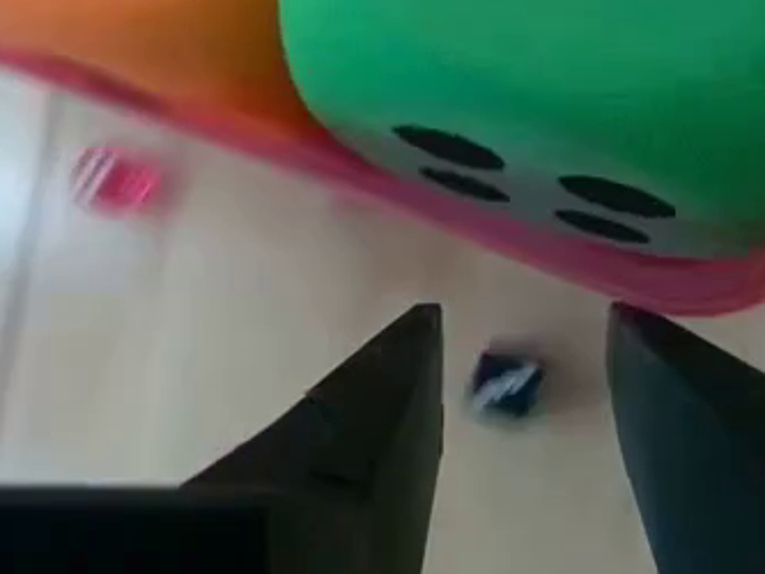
(1) Which side of the tiny dark blue cube @ (506, 382), right or left in the camera view, faces away from the tiny pink cube @ (116, 187)?
Solution: right
(2) To slide the tiny dark blue cube @ (506, 382) toward the tiny pink cube @ (116, 187), which way do I push it, left or right, from the camera's view?
Solution: left
(3) If you crop this photo a little at a time from the top edge, which of the tiny pink cube @ (116, 187) or the tiny dark blue cube @ (506, 382) gets cut off first?
Solution: the tiny pink cube
